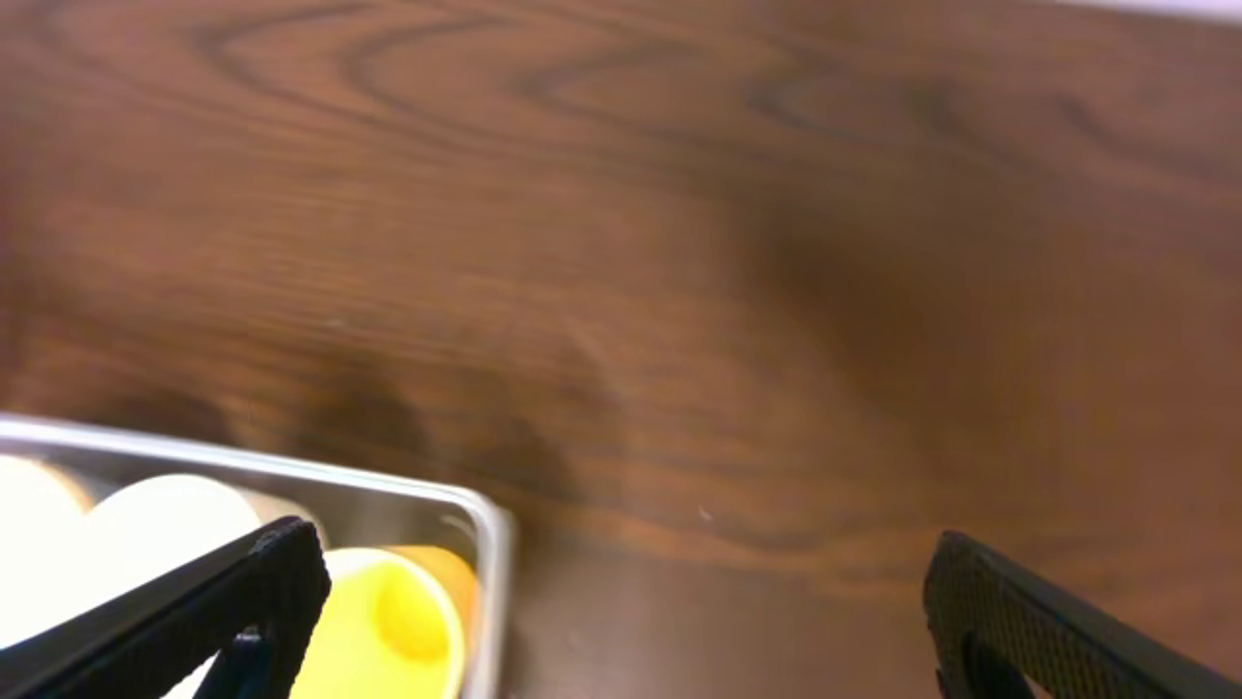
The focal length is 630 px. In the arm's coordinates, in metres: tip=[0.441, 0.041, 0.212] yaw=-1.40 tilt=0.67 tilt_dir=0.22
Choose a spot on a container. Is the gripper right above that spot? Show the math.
Container: pixel (381, 511)
Going straight down, the gripper lands at: (636, 525)
Error right in the image ≈ -0.129 m
Error up in the image ≈ 0.006 m
Image right, in the arm's axes = (cos(yaw), sin(yaw)) = (cos(-1.40), sin(-1.40)) = (0.170, -0.985)
Image up, in the arm's axes = (-sin(yaw), cos(yaw)) = (0.985, 0.170)
Move = error right × image right + error up × image up = -0.129 × (0.170, -0.985) + 0.006 × (0.985, 0.170) = (-0.016, 0.128) m
Goal = tip + move = (0.441, 0.041) + (-0.016, 0.128) = (0.425, 0.169) m
Distance to move = √((-0.016)² + 0.128²) = 0.129 m
Lined up (within 0.02 m)? 0.129 ≥ 0.02, so no
